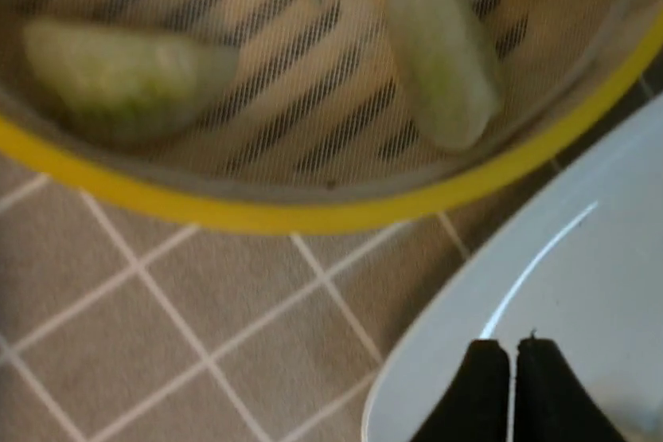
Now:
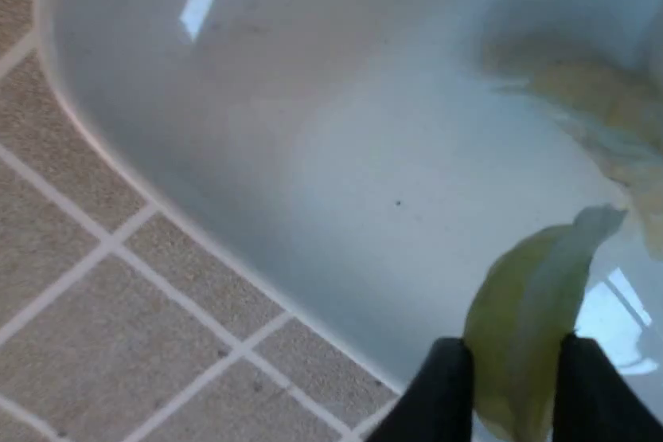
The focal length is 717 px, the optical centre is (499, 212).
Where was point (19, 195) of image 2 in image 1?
out of view
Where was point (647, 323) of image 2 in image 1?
out of view
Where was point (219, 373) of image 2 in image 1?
out of view
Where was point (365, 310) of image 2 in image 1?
out of view
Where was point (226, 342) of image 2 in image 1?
out of view
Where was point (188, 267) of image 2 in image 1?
out of view
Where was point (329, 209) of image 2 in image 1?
out of view
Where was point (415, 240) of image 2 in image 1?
out of view
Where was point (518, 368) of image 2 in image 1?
out of view
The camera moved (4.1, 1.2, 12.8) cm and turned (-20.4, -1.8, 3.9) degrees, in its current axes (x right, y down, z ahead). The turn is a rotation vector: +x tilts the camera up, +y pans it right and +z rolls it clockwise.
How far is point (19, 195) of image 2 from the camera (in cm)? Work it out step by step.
Same point in image 1: out of view, so can't triangulate
Depth by eye ≈ 15.2 cm
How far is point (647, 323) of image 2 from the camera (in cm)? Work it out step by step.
Same point in image 1: out of view, so can't triangulate
Depth by eye ≈ 19.6 cm
